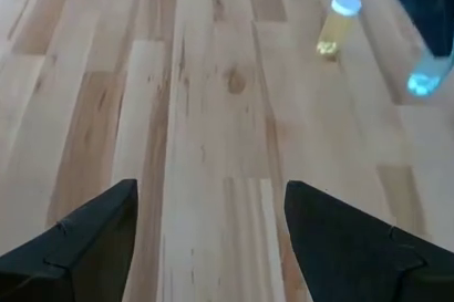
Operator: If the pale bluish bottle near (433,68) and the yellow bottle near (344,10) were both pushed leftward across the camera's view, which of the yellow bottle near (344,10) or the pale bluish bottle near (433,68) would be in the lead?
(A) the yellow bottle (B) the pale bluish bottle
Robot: A
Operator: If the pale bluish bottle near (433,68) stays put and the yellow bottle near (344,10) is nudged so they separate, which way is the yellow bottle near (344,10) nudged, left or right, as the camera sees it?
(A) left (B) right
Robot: A
